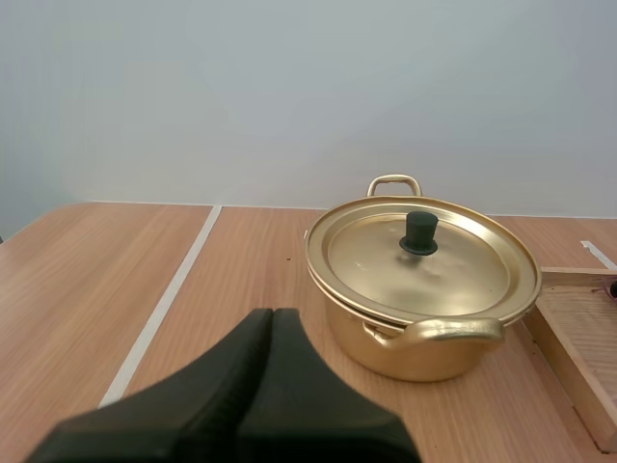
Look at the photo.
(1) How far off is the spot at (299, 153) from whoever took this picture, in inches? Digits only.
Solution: 18.3
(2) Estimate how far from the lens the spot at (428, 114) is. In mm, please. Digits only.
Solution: 431
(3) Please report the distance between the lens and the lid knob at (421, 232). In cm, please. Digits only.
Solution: 26.7
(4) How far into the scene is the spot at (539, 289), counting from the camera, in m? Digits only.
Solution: 0.243
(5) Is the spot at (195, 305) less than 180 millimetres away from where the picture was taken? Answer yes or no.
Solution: No.
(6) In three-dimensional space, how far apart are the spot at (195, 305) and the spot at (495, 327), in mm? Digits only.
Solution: 247
